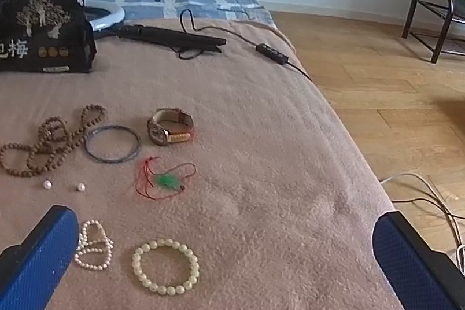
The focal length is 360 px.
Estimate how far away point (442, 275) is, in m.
0.07
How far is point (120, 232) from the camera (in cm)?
32.4
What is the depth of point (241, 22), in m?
0.82
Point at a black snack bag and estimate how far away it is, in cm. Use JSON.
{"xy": [15, 30], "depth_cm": 51.7}
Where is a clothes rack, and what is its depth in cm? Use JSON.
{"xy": [443, 12], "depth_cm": 164.1}
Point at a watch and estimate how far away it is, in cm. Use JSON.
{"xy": [176, 117], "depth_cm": 47.4}
